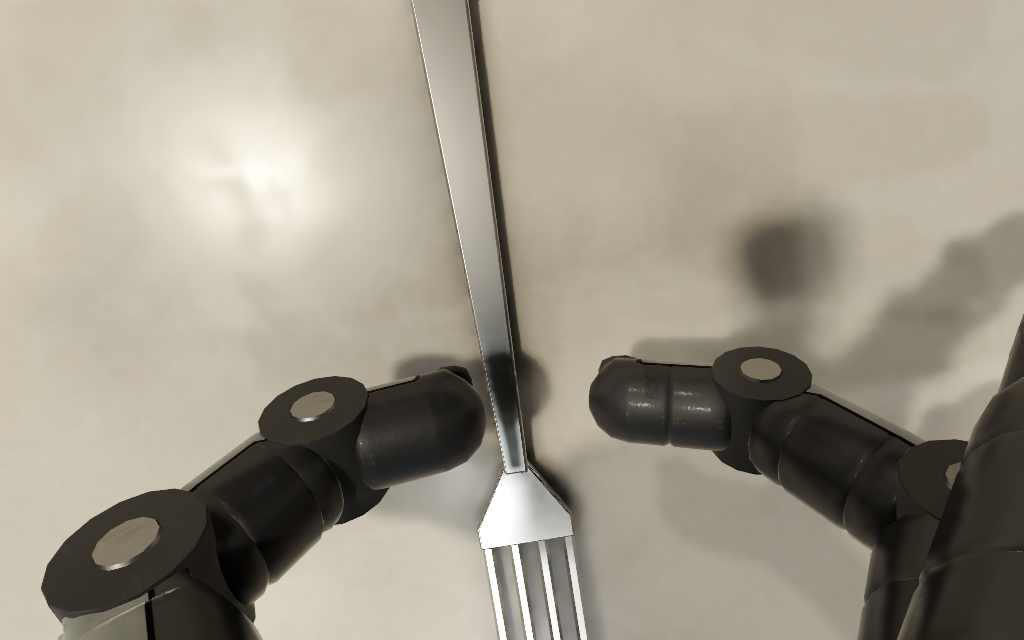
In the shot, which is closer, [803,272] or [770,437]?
[770,437]

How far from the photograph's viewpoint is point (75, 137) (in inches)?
5.73

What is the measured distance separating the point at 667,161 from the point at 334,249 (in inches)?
3.24

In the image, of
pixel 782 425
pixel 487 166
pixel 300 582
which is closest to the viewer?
pixel 782 425

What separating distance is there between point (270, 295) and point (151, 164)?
0.132 feet

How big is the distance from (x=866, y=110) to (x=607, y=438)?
10.0 centimetres

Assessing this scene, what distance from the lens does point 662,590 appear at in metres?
0.166

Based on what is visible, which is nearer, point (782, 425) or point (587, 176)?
point (782, 425)

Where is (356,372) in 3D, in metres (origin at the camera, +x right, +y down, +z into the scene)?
(-0.038, 0.013, 0.155)

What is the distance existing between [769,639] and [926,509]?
113mm

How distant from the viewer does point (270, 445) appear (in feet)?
0.339

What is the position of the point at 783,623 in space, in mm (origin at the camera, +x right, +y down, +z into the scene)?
(73, 81, 169)

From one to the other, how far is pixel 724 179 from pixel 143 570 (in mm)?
137

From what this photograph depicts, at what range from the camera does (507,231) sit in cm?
15.1

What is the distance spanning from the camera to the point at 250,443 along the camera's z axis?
0.103 m

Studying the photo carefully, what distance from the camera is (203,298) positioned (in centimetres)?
15.2

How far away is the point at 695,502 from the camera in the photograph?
6.41 inches

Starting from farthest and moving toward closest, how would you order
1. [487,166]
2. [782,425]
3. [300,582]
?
[300,582]
[487,166]
[782,425]

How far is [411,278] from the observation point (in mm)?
152

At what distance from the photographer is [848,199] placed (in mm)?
152

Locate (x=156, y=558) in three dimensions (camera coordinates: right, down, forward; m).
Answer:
(-0.047, 0.032, 0.084)

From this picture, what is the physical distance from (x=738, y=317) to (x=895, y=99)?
62mm

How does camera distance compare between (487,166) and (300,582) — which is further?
(300,582)
